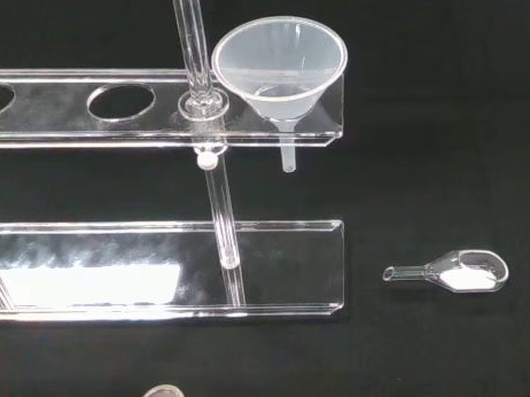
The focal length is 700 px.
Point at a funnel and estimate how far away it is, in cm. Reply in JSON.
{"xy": [278, 68], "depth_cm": 50.3}
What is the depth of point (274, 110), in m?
0.46
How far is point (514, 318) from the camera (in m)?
0.58
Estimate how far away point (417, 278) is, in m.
0.60
